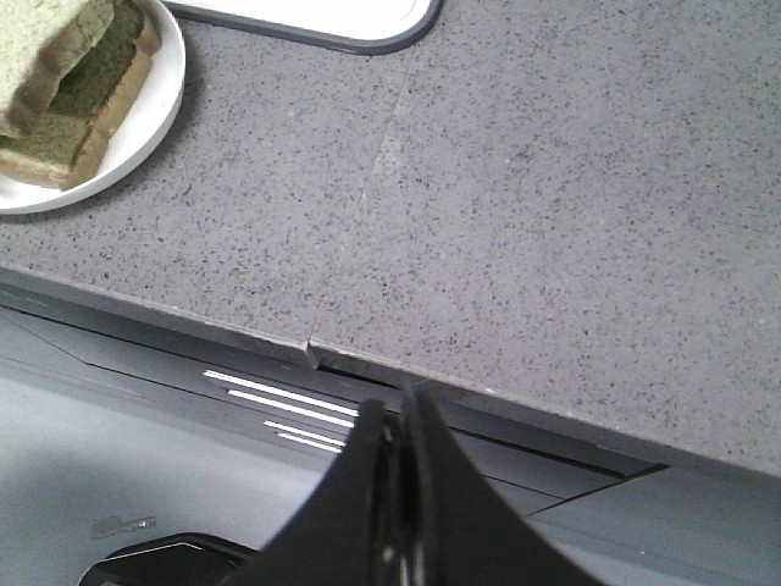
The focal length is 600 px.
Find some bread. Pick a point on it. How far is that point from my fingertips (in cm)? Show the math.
Where the fingertips would meet: at (402, 443), depth ≈ 11.7 cm
Bread: at (61, 155), depth ≈ 34.2 cm
Forward = object depth − fingertip depth = 34.2 − 11.7 = 22.5 cm
Right of the fingertips ≈ -18.6 cm
Down from the fingertips ≈ -10.1 cm
Distance = √(forward² + right² + down²) = √(22.5² + (-18.6)² + (-10.1)²) = 30.9 cm
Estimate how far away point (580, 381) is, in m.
0.298
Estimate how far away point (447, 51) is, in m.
0.391
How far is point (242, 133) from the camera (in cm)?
37.1
